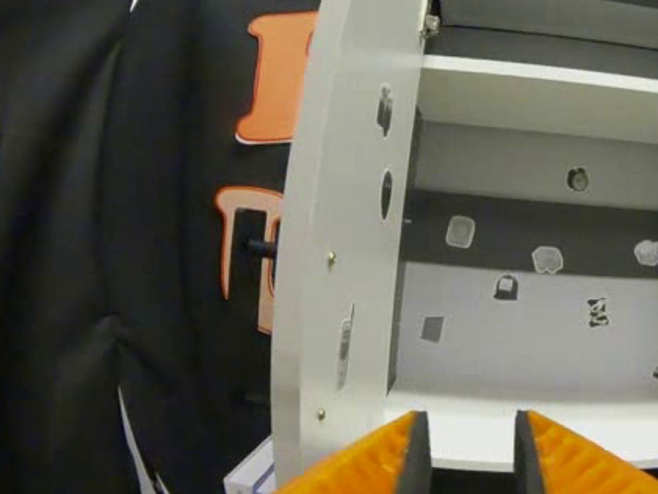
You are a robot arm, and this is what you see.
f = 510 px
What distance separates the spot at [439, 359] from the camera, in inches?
about 31.8 inches
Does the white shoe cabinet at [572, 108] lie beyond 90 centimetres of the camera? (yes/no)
no
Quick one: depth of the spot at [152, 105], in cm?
about 102.8 centimetres
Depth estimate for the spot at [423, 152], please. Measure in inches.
about 29.6 inches
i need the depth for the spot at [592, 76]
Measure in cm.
about 41.3 centimetres
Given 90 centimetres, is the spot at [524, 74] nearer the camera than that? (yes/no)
yes
